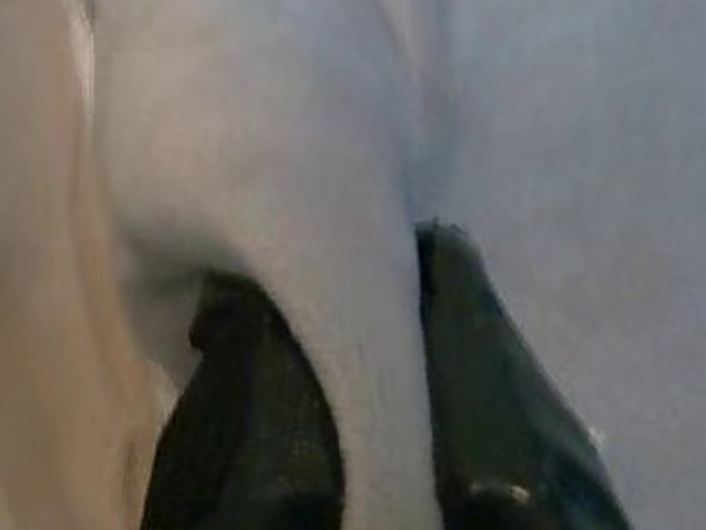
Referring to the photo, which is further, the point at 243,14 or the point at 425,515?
the point at 243,14

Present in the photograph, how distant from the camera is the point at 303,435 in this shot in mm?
61

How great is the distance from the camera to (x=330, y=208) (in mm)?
72

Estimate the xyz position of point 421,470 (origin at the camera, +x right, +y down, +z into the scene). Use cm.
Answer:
(0.5, 1.6, 6.3)

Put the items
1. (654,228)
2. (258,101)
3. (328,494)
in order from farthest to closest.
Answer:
(654,228) > (258,101) > (328,494)

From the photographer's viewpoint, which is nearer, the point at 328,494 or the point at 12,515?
the point at 328,494

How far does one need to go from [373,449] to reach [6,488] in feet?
0.748

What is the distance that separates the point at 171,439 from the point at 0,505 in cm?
21.3

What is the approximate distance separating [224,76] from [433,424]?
4.3cm

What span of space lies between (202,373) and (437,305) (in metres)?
0.022

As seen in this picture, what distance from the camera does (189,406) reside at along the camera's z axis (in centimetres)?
6.7

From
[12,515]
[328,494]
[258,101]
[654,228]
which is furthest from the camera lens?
[12,515]

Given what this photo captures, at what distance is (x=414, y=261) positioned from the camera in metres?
0.075

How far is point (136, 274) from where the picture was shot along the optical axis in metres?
0.085

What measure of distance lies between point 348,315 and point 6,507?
8.82 inches

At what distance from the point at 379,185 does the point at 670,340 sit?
5.2cm

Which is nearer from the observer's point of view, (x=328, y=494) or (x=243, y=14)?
(x=328, y=494)

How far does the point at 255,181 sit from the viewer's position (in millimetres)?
73

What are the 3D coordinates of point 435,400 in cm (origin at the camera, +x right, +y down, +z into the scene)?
(0.6, 1.1, 6.5)

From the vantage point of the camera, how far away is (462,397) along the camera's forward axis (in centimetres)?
6.5

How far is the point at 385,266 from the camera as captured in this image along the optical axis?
0.232 ft

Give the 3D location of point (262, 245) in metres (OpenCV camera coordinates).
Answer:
(-0.008, -0.002, 0.068)

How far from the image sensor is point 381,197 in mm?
78
